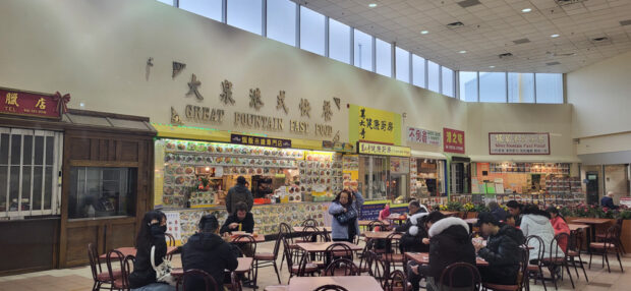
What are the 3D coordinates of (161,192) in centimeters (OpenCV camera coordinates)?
(-313, 96, 880)

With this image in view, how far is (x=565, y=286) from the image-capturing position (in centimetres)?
677

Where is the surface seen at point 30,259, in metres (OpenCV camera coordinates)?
(-4.63, 1.86, 7.05)

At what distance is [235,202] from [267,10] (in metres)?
5.51

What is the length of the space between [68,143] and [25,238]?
1.66m

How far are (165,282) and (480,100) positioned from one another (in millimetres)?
18048

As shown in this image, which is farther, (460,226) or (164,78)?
(164,78)

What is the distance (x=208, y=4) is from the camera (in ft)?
32.8

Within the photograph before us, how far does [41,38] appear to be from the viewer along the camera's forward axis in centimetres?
734

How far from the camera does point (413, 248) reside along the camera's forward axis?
20.0ft

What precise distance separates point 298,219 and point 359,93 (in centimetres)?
468

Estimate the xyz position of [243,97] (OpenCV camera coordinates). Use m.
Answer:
(-1.72, -1.16, 10.42)

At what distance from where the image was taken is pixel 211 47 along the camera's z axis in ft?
32.0

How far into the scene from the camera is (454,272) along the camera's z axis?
14.0ft

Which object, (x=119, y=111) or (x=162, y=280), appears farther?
(x=119, y=111)

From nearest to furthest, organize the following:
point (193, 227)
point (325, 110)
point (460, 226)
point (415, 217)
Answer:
1. point (460, 226)
2. point (415, 217)
3. point (193, 227)
4. point (325, 110)

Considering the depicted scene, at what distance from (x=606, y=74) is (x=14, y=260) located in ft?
66.0

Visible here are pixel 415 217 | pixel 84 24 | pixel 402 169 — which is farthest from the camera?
pixel 402 169

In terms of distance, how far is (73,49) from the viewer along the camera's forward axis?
7711 millimetres

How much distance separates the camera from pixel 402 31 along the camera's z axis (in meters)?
13.9

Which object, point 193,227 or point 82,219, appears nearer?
point 82,219

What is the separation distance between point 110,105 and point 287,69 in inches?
188

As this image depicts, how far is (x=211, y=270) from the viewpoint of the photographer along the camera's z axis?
4.08 meters
